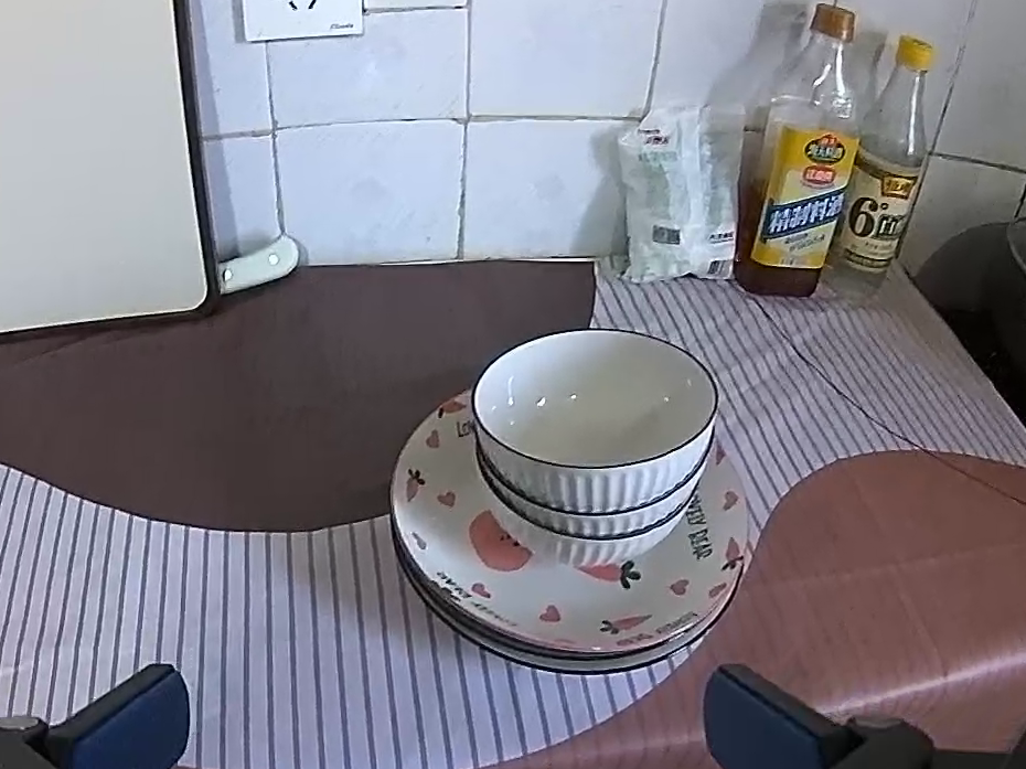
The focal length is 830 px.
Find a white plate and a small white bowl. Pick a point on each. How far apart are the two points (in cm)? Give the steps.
White plate: pixel (541, 602), depth ≈ 42.2 cm
Small white bowl: pixel (596, 418), depth ≈ 40.3 cm
Offset across the image ≈ 9.7 cm
Depth offset = 42.2 − 40.3 = 1.9 cm
Distance = √(offset across the image² + depth offset²) = √(9.7² + 1.9²) = 9.9 cm
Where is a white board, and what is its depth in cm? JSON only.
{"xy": [8, 15], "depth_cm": 44.2}
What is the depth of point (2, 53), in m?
0.459
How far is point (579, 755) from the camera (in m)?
0.385
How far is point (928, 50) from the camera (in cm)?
51.0
